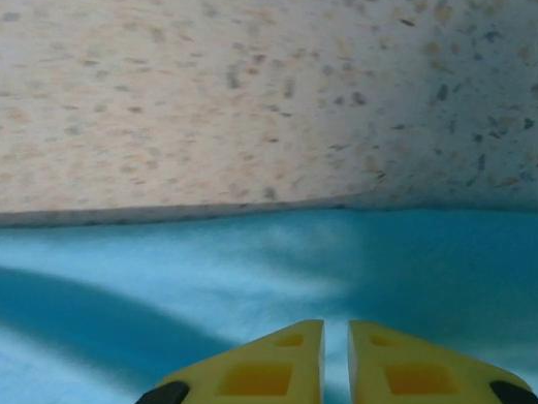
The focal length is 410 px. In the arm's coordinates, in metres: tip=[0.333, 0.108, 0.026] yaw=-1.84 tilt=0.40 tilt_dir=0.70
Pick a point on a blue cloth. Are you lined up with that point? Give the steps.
Blue cloth: pixel (308, 256)
Where the gripper would land: (351, 312)
Error right in the picture ≈ -0.011 m
Error up in the picture ≈ 0.014 m
Picture right, in the arm's axes = (cos(yaw), sin(yaw)) = (cos(-1.84), sin(-1.84)) = (-0.266, -0.964)
Picture up, in the arm's axes = (-sin(yaw), cos(yaw)) = (0.964, -0.266)
Move = error right · picture right + error up · picture up = -0.011 · (-0.266, -0.964) + 0.014 · (0.964, -0.266) = (0.016, 0.007) m
Target = tip + move = (0.333, 0.108) + (0.016, 0.007) = (0.349, 0.115) m
Length of the move = √(0.016² + 0.007²) = 0.017 m
Lined up (within 0.02 m)? 0.017 < 0.02, so yes
